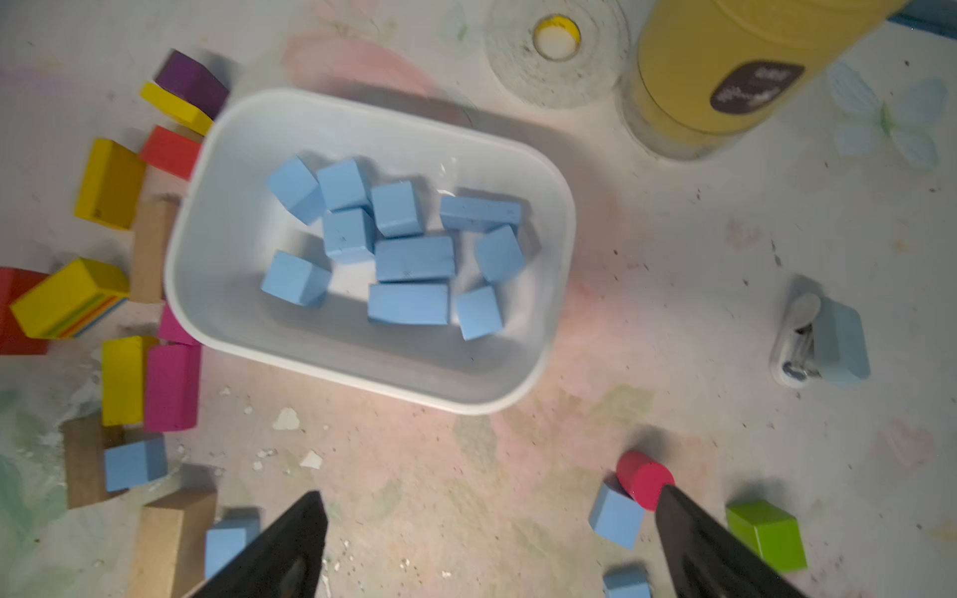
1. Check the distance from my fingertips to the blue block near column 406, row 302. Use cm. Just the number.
18.0
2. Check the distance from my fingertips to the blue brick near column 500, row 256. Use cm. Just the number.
17.4
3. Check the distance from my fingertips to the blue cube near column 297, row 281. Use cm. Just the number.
21.4
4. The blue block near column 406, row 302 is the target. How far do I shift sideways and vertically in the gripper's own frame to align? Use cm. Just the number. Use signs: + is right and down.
-6.0, 2.1
